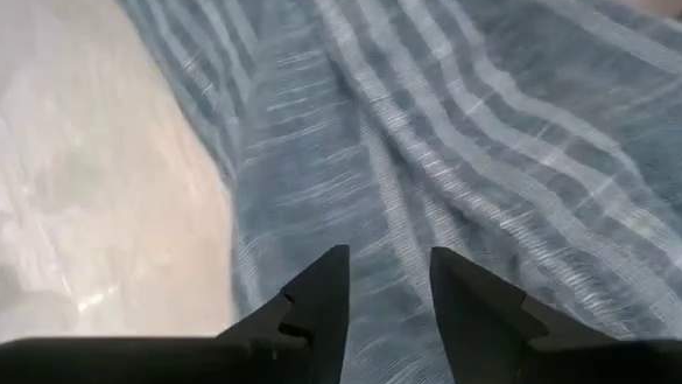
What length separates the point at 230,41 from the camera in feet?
0.835

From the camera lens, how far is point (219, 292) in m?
0.247

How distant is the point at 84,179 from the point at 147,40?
10.6 centimetres

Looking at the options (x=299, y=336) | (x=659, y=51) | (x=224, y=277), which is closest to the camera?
(x=299, y=336)

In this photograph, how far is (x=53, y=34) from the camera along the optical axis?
0.278 metres

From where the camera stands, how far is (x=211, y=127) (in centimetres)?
25.1

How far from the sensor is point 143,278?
0.254m

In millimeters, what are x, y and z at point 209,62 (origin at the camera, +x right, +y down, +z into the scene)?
(-88, -86, 256)

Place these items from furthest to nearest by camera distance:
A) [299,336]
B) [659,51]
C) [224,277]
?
[224,277] → [659,51] → [299,336]

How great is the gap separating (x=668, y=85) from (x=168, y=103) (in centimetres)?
27.5

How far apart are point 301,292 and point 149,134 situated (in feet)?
0.772

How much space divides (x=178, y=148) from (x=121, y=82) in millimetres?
65

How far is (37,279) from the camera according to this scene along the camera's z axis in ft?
0.857

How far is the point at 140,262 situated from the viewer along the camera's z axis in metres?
0.256

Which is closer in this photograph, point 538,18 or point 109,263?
point 538,18

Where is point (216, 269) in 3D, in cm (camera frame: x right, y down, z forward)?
(-8.2, 5.1, 25.0)

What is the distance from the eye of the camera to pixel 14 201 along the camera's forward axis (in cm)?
26.9

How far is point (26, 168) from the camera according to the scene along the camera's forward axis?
10.65 inches

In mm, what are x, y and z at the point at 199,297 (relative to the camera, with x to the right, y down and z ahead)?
(-92, 69, 249)

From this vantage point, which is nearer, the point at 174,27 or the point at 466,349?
the point at 466,349

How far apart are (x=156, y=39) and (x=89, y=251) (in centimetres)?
15.3

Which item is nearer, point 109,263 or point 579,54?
point 579,54

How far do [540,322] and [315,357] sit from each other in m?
0.038
